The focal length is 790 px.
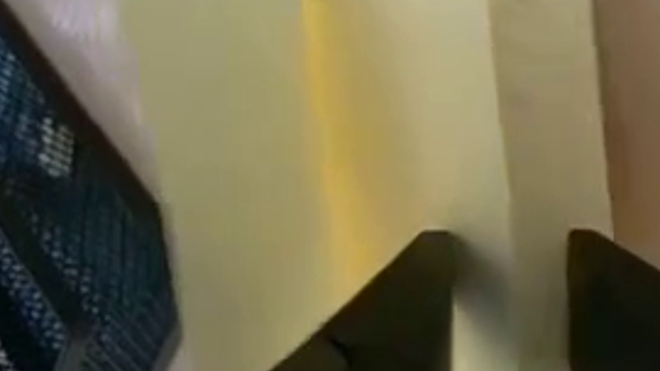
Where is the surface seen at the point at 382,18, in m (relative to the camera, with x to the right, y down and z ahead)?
(0.008, -0.024, 0.111)

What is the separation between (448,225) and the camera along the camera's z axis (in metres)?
0.107

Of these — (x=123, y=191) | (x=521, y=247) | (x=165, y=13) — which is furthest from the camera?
(x=123, y=191)

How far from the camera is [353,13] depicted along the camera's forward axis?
0.386 ft

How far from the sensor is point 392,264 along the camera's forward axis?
0.095 m

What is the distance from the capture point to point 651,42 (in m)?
0.114

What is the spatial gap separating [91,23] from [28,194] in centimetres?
4.8

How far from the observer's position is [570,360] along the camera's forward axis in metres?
0.099

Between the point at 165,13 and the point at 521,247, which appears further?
the point at 165,13

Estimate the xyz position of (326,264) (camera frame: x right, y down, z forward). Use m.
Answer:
(0.000, 0.013, 0.134)

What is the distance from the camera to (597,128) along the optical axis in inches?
3.93

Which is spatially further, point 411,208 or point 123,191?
point 123,191

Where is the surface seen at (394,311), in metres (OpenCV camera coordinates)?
(0.007, 0.013, 0.082)

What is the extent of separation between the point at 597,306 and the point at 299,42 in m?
0.066

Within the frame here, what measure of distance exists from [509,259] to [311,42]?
0.052 m

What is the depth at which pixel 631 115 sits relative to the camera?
11.8 cm

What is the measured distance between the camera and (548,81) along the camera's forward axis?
0.097 metres

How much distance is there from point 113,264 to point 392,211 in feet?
0.351

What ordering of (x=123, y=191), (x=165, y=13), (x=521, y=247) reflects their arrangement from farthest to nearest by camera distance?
(x=123, y=191), (x=165, y=13), (x=521, y=247)

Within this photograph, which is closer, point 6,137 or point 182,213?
point 182,213

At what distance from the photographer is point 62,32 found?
0.759 feet

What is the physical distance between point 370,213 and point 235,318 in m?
0.029

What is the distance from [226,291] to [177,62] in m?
0.037
